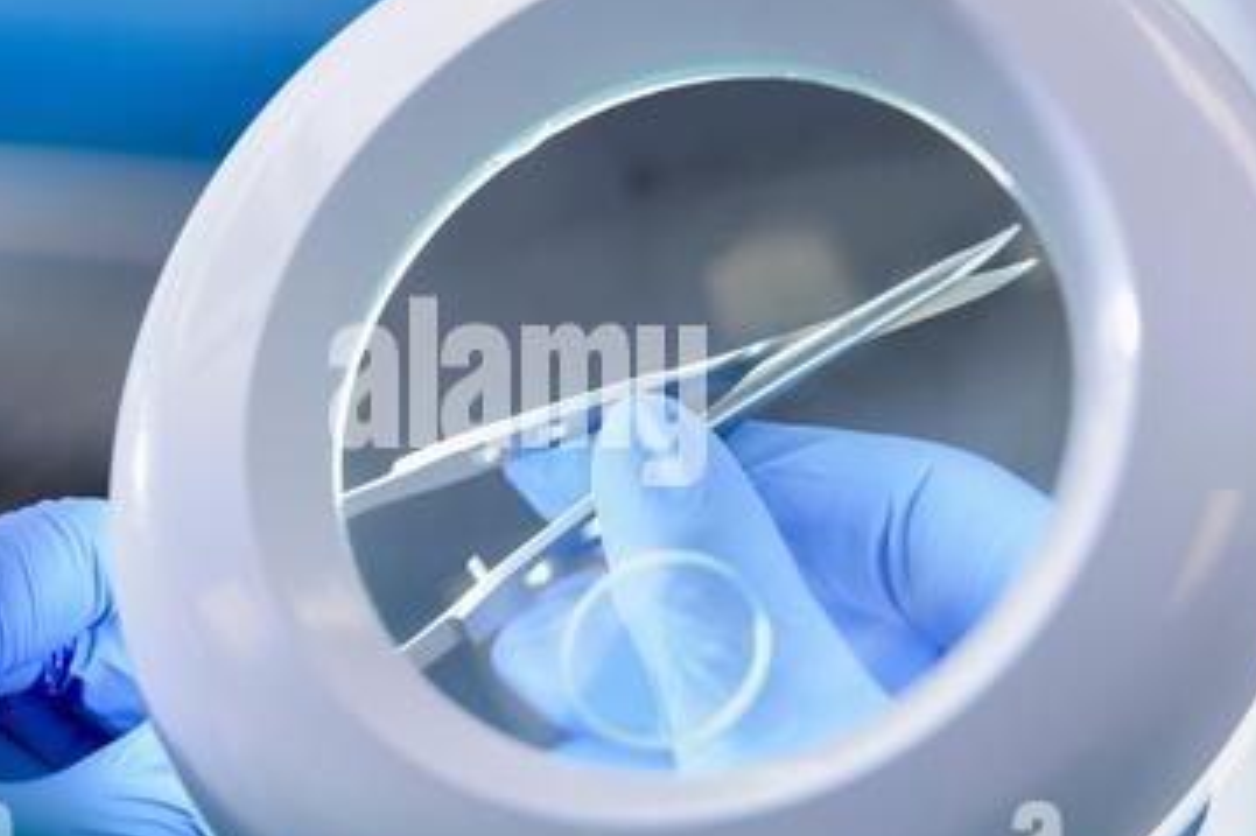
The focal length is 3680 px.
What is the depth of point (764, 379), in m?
0.458
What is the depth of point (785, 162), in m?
0.463
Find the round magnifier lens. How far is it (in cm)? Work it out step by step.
Location: (666, 652)
Opposite edges: (568, 697), (760, 606)
Span in the image = √((760 − 568)² + (697 − 606)²) = 212 px
Real span ≈ 2.5 cm
Depth = focal length × real span ÷ span in the image = 3680 × 2.5 ÷ 212 = 43.4 cm
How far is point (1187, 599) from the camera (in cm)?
39.5
